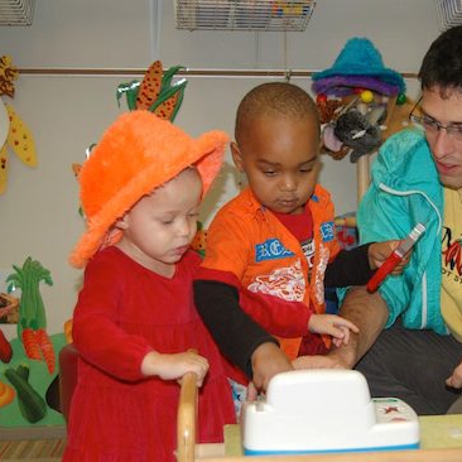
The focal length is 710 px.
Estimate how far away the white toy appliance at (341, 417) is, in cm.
92.4
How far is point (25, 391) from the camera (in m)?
2.75
